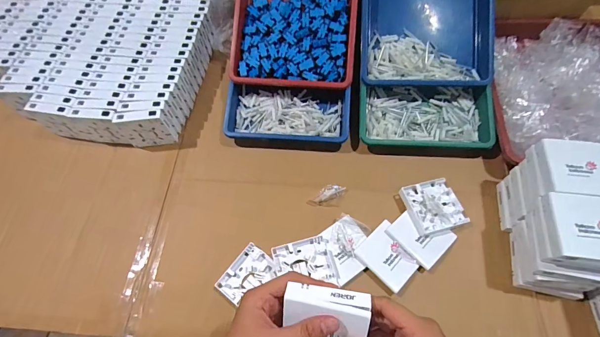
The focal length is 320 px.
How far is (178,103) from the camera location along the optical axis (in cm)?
62.4

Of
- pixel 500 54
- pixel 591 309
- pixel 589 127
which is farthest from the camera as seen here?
pixel 500 54

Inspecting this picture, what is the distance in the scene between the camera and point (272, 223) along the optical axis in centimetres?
58.1

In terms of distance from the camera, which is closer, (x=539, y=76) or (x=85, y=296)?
(x=85, y=296)

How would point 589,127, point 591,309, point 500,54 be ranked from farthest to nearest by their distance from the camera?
point 500,54 → point 589,127 → point 591,309

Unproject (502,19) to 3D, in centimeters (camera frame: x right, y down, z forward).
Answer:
(42.3, -31.2, 66.6)

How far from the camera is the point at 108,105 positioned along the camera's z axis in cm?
58.4

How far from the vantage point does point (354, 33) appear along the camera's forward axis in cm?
60.9

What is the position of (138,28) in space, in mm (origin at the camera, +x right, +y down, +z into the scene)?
(-347, -300, 684)

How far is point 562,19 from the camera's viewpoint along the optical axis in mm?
643

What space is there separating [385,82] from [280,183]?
0.275 metres

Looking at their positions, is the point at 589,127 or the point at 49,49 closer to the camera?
the point at 589,127

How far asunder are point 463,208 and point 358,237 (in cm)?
18.5

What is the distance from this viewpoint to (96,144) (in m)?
0.662

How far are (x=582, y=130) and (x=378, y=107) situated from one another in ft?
1.158

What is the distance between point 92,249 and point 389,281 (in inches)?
19.40

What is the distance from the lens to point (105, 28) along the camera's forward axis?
0.686 meters

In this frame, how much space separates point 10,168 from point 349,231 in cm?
70.7

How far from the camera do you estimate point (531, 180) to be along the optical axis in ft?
1.539

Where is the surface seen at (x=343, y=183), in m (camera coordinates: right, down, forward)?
(0.083, 0.028, 0.610)

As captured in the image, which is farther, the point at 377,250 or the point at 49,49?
the point at 49,49

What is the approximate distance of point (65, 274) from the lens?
20.75 inches

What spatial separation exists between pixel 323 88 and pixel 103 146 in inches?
18.37
